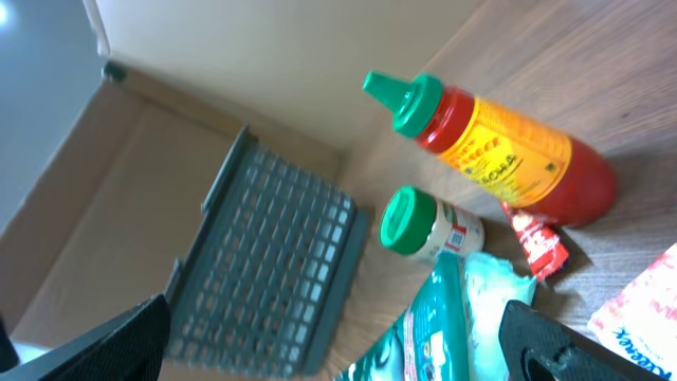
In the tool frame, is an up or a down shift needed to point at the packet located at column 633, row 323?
down
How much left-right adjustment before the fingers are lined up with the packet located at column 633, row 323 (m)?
0.146 right
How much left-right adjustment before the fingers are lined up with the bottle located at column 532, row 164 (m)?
0.121 right
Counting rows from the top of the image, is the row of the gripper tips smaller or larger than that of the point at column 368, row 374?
smaller
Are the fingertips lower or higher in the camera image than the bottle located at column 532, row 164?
lower
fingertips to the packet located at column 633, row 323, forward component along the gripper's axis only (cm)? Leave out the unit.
5.4
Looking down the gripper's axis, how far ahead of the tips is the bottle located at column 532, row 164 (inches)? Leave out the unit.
5.0
